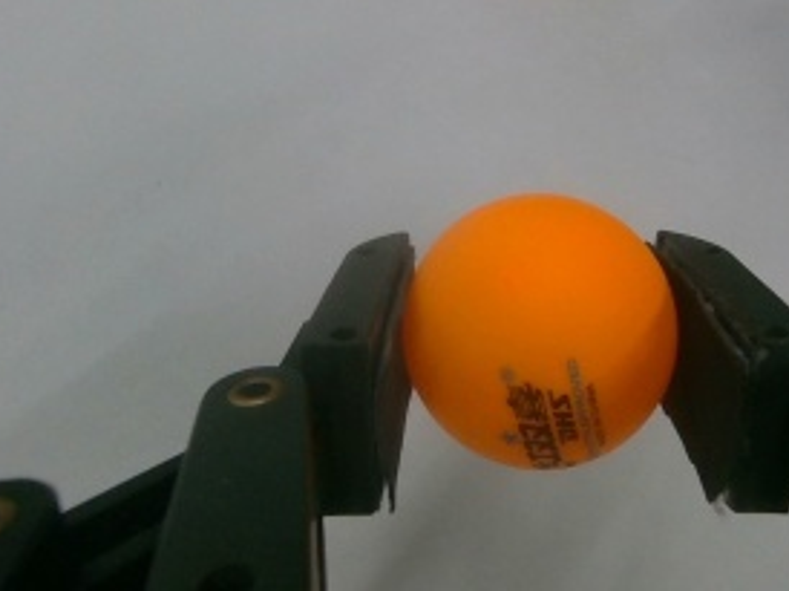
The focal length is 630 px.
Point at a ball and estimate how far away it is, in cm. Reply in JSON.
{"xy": [537, 327], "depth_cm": 6.9}
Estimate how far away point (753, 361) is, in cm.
6.6
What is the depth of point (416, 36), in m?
0.24
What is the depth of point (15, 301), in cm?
15.2
